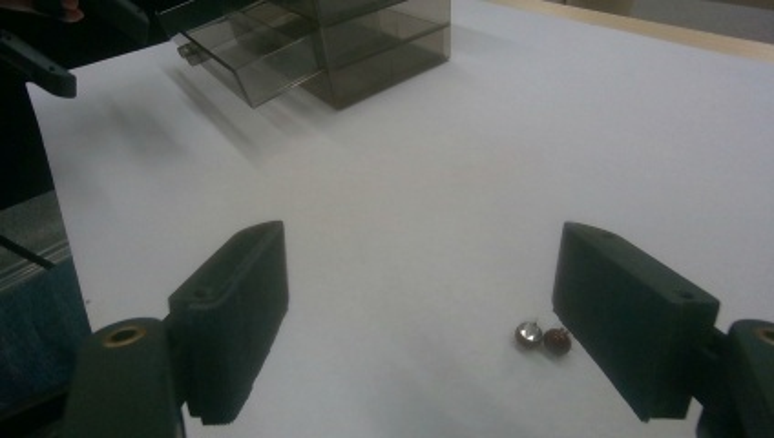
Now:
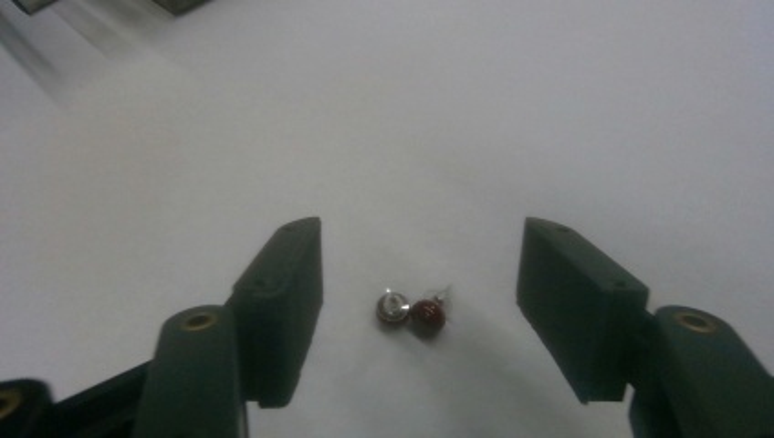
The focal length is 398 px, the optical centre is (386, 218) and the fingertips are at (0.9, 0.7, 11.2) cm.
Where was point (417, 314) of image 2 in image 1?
[548, 339]
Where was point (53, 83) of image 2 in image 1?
[251, 152]
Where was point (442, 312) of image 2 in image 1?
[569, 338]
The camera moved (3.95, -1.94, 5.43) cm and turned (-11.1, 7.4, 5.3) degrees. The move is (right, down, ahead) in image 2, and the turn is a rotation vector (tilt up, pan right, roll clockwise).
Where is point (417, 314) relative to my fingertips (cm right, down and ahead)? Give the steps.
Match in image 1: (548, 339)
Lens distortion: small
With the camera's turn undone = (548, 339) rotated by (11.1, -7.4, -5.3) degrees = (492, 243)
Parallax in x = 492 - 417 = 75 px
Pixels from centre = 492 - 386 = 106 px
Depth = (focal length * move right - pixels from centre * move ahead) / parallax = (398 * 3.95 - 106 * 5.43) / 75 = (1572.1 - 575.58) / 75 = 996.52 / 75 = 13.3 cm
Right of the camera = (x - centre x) * depth / focal length = (417 - 386) * 13.3 / 398 = 1.0 cm
Down from the camera = (y - centre y) * depth / focal length = (314 - 218) * 13.3 / 398 = 3.2 cm
Offset = (right, down, depth) - fingertips = (1.0, 3.2, 13.3) - (0.9, 0.7, 11.2) = (0.1, 2.5, 2.1) cm
Between the fingers? no
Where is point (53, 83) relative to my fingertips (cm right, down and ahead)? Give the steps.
Match in image 1: (251, 152)
Lens distortion: small
With the camera's turn undone = (251, 152) rotated by (11.1, -7.4, -5.3) degrees = (172, 80)
Parallax in x = 172 - 53 = 119 px
Pixels from centre = 172 - 386 = -214 px
Depth = (focal length * move right - pixels from centre * move ahead) / parallax = (398 * 3.95 - (-214) * 5.43) / 119 = (1572.1 - (-1162.02)) / 119 = 2734.12 / 119 = 23.0 cm
Right of the camera ≈ -19.4 cm
Down from the camera ≈ -7.9 cm
Offset = (right, down, depth) - fingertips = (-19.4, -7.9, 23.0) - (0.9, 0.7, 11.2) = (-20.3, -8.6, 11.8) cm
Between the fingers? no
